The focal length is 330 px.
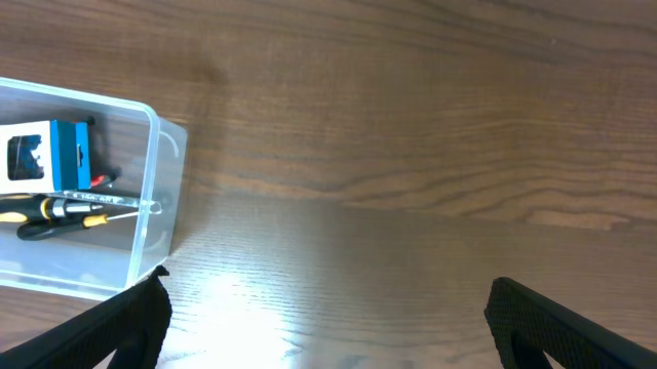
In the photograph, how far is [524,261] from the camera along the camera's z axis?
395 mm

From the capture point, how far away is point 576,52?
0.388 m

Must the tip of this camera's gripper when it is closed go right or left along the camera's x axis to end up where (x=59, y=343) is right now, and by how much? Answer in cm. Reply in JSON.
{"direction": "left", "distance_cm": 4.7}

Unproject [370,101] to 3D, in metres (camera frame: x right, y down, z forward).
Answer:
(0.052, -0.096, 0.393)

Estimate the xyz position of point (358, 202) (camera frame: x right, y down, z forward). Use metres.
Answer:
(0.039, 0.023, 0.396)

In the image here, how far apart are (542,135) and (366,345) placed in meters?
0.327

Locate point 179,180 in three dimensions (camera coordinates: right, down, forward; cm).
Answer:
(-17.2, -0.3, 39.1)

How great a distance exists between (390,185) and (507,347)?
313mm

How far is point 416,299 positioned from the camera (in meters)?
0.398

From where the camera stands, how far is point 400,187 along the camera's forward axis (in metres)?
0.395

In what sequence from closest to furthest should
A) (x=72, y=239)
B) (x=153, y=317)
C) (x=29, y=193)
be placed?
(x=153, y=317), (x=29, y=193), (x=72, y=239)

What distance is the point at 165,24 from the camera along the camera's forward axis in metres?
0.393

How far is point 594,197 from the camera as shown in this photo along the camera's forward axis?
39.2cm

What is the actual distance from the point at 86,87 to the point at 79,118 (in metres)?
0.038

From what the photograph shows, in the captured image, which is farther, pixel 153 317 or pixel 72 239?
pixel 72 239

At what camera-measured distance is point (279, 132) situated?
395 millimetres

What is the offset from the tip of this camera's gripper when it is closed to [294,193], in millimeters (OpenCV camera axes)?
(-37, -23, 302)

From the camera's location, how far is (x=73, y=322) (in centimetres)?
6.6

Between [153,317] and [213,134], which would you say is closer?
[153,317]

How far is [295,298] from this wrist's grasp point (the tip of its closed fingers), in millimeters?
324

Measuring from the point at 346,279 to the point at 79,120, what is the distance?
373 millimetres

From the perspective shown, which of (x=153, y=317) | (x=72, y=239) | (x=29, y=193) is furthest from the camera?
(x=72, y=239)

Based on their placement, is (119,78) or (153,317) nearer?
(153,317)

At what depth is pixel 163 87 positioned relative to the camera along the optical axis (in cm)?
39.5

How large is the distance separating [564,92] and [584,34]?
0.072 meters

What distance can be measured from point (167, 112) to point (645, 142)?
567 mm

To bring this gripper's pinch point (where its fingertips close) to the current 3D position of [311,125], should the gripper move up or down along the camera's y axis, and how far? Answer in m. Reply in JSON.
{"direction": "up", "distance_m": 0.103}
